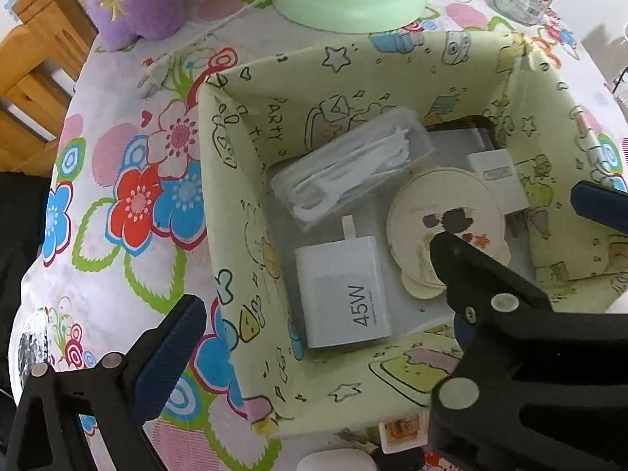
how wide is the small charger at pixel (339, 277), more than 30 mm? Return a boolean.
true
